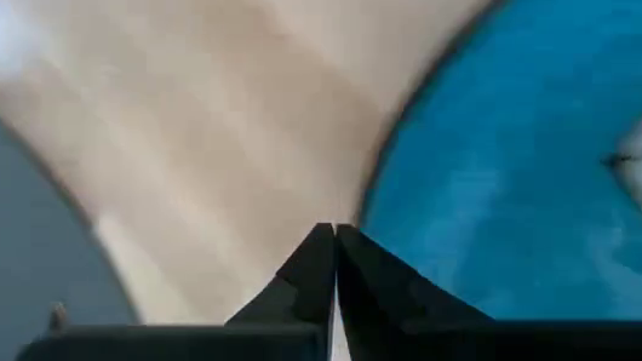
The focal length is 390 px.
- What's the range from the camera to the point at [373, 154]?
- ~12.9cm
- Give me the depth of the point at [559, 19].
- ~10.0cm
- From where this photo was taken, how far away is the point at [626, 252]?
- ~10.9cm
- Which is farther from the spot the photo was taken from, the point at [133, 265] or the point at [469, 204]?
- the point at [133, 265]
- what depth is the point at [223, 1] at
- ~13.2cm
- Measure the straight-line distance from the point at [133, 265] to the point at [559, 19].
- ~19.8cm
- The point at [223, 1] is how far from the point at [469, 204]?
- ~10.5cm
